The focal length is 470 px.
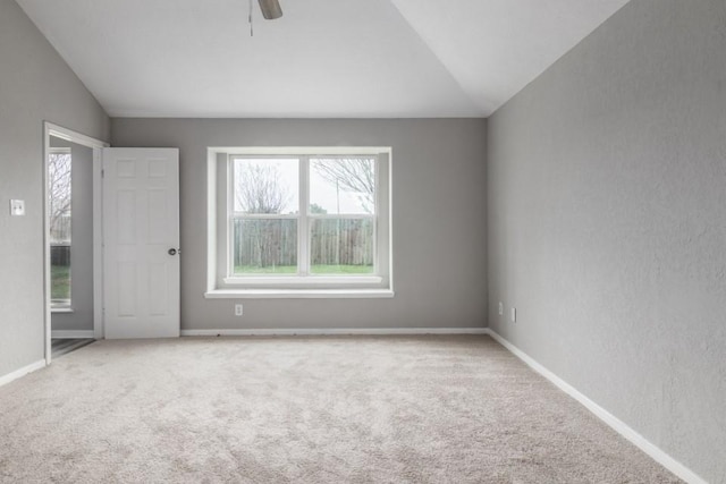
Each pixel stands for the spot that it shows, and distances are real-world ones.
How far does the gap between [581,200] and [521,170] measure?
3.62 feet

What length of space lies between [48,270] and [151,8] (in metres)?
2.34

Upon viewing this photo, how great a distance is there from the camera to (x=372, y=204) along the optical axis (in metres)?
5.48

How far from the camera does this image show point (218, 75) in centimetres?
449

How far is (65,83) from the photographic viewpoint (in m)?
4.27

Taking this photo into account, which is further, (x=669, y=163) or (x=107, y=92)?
(x=107, y=92)

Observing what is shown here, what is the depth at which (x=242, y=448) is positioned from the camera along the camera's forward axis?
2455 millimetres

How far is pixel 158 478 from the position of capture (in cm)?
216

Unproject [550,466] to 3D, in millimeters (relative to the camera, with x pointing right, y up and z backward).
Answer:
(900, -1076, -2260)

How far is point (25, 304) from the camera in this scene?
3752 millimetres

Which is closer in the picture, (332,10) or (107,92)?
(332,10)

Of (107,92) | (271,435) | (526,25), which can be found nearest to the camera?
(271,435)

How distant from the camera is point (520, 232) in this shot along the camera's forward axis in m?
4.14

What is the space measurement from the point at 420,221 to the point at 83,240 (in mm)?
3682

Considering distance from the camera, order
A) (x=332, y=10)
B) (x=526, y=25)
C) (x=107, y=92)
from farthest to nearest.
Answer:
(x=107, y=92)
(x=332, y=10)
(x=526, y=25)

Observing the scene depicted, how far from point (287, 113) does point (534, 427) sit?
3.81 metres

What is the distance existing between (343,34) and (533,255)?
8.11 ft

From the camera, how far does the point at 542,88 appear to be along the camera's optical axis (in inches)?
143

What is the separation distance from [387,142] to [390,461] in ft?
11.6

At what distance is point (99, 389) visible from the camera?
3.40 m

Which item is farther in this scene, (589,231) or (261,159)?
(261,159)

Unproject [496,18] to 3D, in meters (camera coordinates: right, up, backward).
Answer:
(0.93, 1.55, -3.28)

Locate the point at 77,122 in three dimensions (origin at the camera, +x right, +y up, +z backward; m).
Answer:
(-2.69, 1.12, -4.44)
